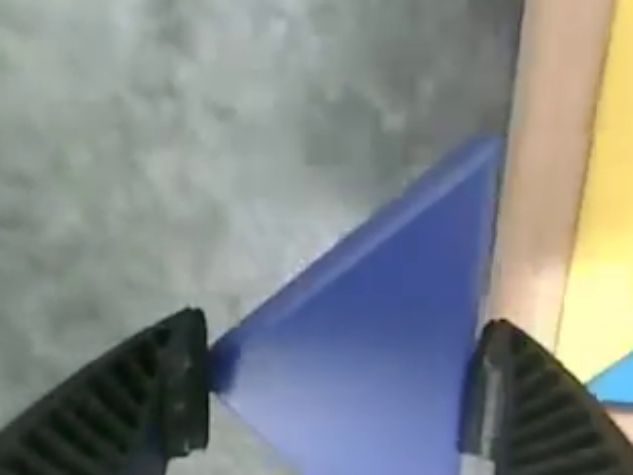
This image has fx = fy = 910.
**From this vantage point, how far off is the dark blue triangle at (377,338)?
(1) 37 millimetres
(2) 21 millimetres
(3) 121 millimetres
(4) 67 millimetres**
3

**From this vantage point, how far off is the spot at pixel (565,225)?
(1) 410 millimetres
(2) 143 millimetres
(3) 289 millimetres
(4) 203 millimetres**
2

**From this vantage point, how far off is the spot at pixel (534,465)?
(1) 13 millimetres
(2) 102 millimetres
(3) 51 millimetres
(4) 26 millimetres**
2

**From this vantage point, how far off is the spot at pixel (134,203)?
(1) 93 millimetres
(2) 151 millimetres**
2

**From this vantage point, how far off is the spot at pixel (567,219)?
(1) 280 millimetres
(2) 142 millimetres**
2

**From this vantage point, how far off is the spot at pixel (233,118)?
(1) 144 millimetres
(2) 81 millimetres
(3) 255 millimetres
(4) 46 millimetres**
1

